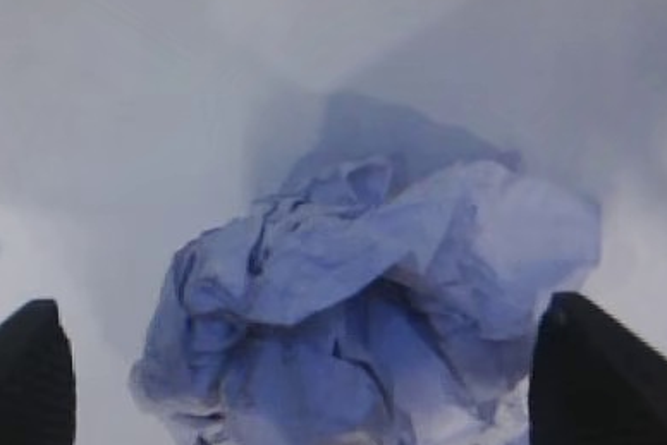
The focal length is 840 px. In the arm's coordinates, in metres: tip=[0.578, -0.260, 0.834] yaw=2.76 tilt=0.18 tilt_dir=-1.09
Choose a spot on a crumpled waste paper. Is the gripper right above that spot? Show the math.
Crumpled waste paper: pixel (370, 315)
Where the gripper would land: (296, 321)
Gap right in the image ≈ 0.011 m
Gap up in the image ≈ 0.000 m
Image right, in the arm's axes = (cos(yaw), sin(yaw)) = (cos(2.76), sin(2.76)) = (-0.928, 0.372)
Image up, in the arm's axes = (-sin(yaw), cos(yaw)) = (-0.372, -0.928)
Move = gap right × image right + gap up × image up = 0.011 × (-0.928, 0.372) + 0.000 × (-0.372, -0.928) = (-0.010, 0.004) m
New position = tip + move = (0.578, -0.260) + (-0.010, 0.004) = (0.568, -0.256) m
Distance to move = √((-0.010)² + 0.004²) = 0.011 m
Lined up (within 0.02 m)? 0.011 < 0.02, so yes
